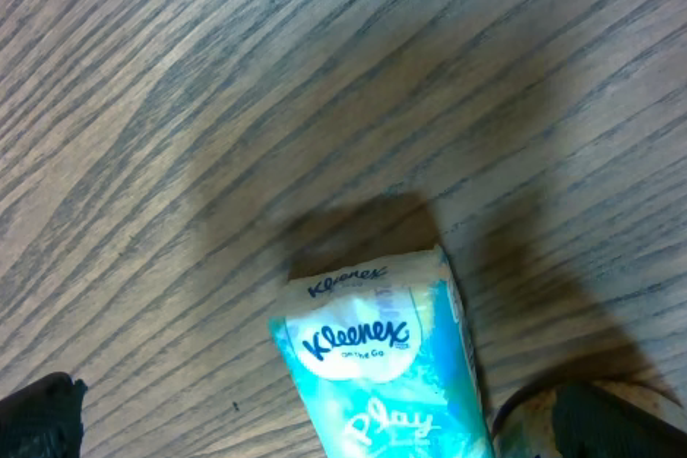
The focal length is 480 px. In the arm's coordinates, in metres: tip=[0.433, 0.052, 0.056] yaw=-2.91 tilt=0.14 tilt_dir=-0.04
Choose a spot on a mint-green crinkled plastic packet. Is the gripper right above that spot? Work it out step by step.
Mint-green crinkled plastic packet: pixel (367, 328)
Going straight down, the gripper lands at: (347, 303)
Error right in the picture: about 0.006 m
Error up in the picture: about -0.005 m
Picture right, in the arm's axes = (cos(yaw), sin(yaw)) = (cos(-2.91), sin(-2.91)) = (-0.973, -0.230)
Picture up, in the arm's axes = (-sin(yaw), cos(yaw)) = (0.230, -0.973)
Move = error right * picture right + error up * picture up = 0.006 * (-0.973, -0.230) + (-0.005) * (0.230, -0.973) = (-0.007, 0.003) m
Goal = tip + move = (0.433, 0.052) + (-0.007, 0.003) = (0.426, 0.055) m
Length of the move = sqrt((-0.007)^2 + 0.003^2) = 0.008 m
Lined up (within 0.02 m)? 0.008 < 0.02, so yes
